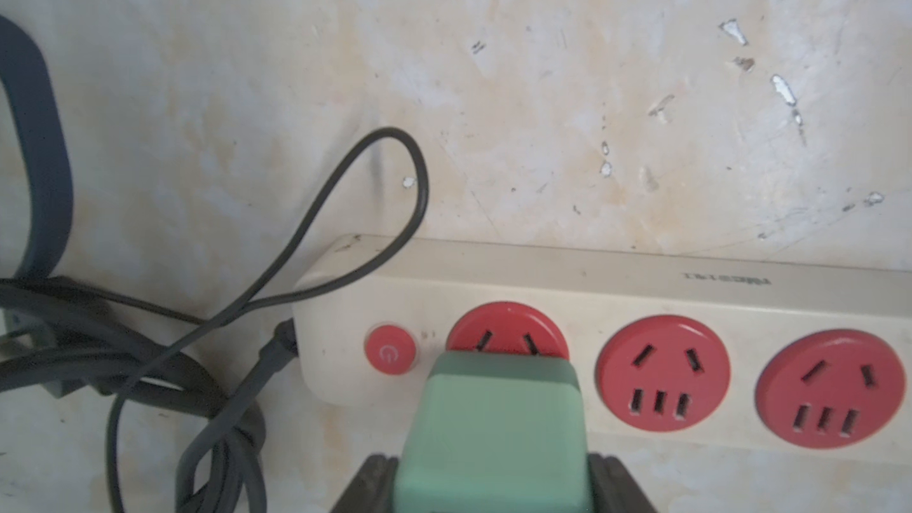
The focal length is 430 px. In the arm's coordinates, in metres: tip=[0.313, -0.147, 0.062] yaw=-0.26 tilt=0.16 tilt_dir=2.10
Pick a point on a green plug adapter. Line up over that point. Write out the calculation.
Green plug adapter: pixel (492, 471)
Spot straight below the gripper: (478, 465)
Gap right in the picture: about 0.003 m
Gap up in the picture: about 0.010 m
Picture right, in the arm's axes = (cos(yaw), sin(yaw)) = (cos(-0.26), sin(-0.26)) = (0.966, -0.257)
Picture up, in the arm's axes = (-sin(yaw), cos(yaw)) = (0.257, 0.966)
Move = gap right * picture right + gap up * picture up = 0.003 * (0.966, -0.257) + 0.010 * (0.257, 0.966) = (0.005, 0.009) m
Target = tip + move = (0.313, -0.147) + (0.005, 0.009) = (0.318, -0.138) m
Length of the move = sqrt(0.005^2 + 0.009^2) = 0.010 m
Already lined up (within 0.02 m)? 0.010 < 0.02, so yes
